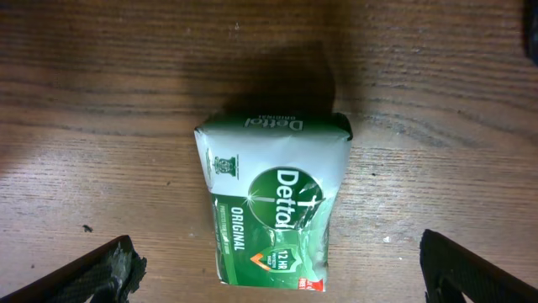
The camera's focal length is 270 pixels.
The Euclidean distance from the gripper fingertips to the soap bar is 3 cm.
